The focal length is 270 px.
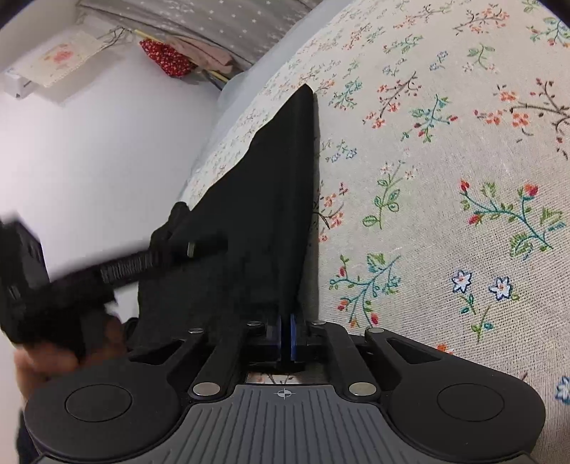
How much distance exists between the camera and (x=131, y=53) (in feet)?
5.437

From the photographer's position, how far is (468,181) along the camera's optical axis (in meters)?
0.102

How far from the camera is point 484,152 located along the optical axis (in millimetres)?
98

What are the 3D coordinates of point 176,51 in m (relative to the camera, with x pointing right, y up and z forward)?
(-0.998, 1.743, 1.703)

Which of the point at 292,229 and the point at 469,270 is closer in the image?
the point at 469,270

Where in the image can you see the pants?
(263, 200)

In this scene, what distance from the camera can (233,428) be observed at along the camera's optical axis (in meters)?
0.043

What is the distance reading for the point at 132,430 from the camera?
3.8cm

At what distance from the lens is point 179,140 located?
185.0 cm

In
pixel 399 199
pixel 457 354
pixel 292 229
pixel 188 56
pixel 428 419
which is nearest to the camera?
pixel 428 419

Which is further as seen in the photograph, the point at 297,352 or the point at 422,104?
the point at 422,104

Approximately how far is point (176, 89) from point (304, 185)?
237.3cm

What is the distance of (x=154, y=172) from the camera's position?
64.37 inches

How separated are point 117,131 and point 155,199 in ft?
2.056

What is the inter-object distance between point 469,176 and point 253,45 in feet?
6.985

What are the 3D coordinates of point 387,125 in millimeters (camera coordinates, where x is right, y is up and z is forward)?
(73, 92, 173)

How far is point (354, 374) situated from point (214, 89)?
2.522 meters

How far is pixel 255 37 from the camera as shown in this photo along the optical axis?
4.949 ft
